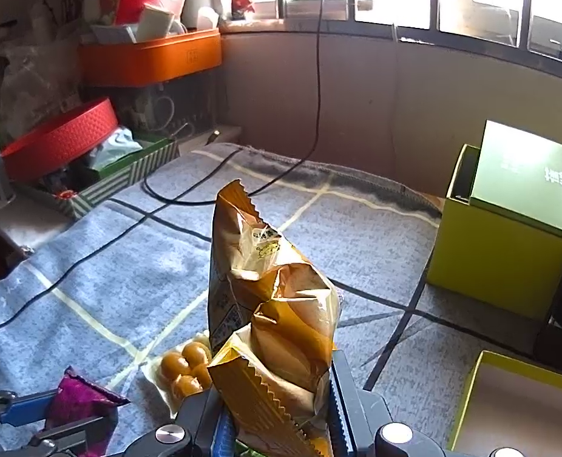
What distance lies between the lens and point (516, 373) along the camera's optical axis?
0.709ft

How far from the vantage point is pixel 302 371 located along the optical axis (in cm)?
9.5

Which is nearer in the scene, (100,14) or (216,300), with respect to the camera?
(216,300)

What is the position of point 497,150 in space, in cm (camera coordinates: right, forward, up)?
(21.1, 31.7, 8.1)

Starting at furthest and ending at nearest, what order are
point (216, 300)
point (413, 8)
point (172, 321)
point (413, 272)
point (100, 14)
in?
point (100, 14) > point (413, 8) > point (413, 272) > point (172, 321) > point (216, 300)

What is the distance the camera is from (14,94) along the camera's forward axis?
1.882 feet

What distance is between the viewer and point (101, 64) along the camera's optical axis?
23.96 inches

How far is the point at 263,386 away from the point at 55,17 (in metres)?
0.984

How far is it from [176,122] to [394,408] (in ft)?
2.054

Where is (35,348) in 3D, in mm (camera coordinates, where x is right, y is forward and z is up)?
(-231, 282, -107)

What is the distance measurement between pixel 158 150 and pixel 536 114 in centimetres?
59.0

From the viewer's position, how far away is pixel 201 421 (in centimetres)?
8.1

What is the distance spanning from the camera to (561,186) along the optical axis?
0.274 m

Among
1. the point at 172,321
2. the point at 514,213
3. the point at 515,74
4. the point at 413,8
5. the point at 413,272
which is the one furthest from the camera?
the point at 413,8

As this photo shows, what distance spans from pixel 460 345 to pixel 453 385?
4.0 centimetres

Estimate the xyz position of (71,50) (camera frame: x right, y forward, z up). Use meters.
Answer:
(-0.420, 0.613, 0.373)

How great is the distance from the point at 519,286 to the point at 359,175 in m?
0.262

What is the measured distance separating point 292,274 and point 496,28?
1.845ft

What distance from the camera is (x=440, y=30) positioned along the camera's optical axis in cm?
47.7

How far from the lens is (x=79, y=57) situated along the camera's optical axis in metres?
0.628

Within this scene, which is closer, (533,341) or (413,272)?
(533,341)

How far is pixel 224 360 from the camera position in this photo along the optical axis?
0.088 meters

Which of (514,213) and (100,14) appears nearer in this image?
(514,213)
